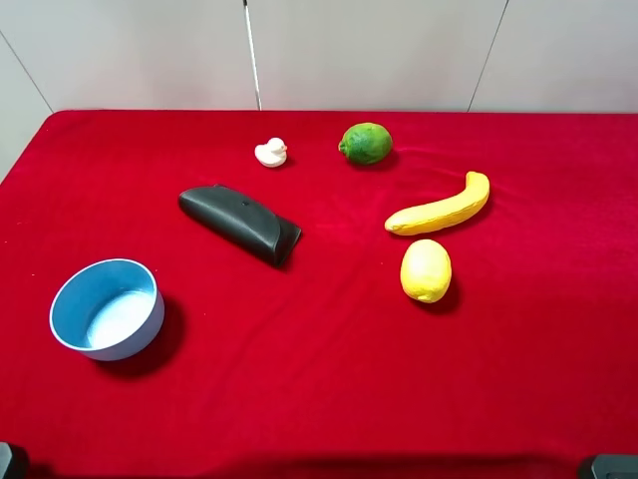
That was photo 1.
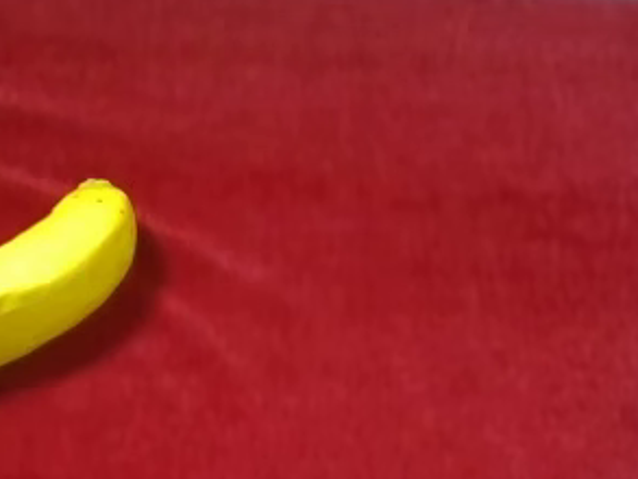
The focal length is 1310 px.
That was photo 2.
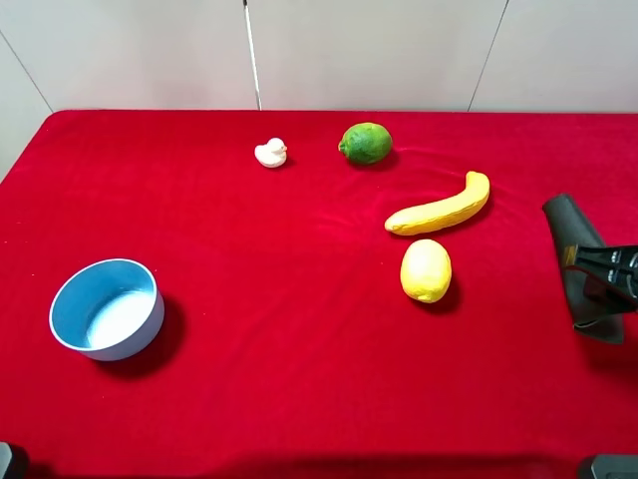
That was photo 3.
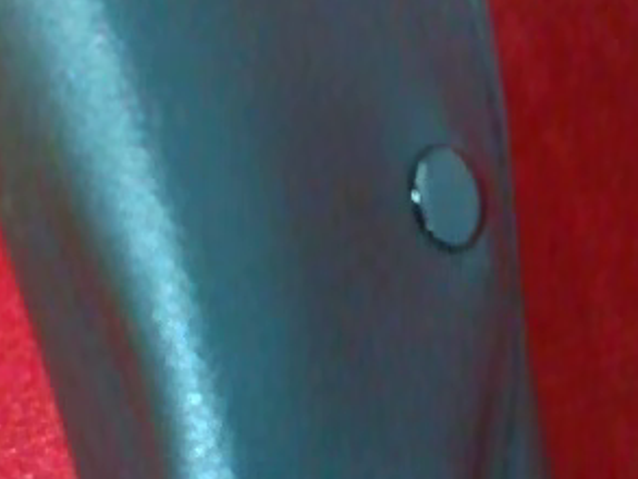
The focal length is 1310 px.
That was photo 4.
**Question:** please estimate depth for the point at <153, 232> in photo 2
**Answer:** 529 mm

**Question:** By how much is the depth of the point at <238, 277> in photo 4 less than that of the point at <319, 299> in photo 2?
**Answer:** 405 mm

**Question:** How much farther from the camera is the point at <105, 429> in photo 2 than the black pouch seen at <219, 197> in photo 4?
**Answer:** 349 mm

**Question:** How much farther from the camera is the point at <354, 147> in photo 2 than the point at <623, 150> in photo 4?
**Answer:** 372 mm

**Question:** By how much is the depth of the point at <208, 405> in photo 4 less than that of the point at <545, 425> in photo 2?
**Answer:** 371 mm

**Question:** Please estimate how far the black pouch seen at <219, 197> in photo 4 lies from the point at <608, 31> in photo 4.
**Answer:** 120 mm

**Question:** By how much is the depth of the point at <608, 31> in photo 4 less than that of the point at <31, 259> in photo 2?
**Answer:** 253 mm

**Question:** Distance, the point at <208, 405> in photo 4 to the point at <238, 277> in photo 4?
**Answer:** 11 mm

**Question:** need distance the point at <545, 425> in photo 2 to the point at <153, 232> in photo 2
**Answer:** 173 mm

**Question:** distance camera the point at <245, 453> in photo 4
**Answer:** 103 mm

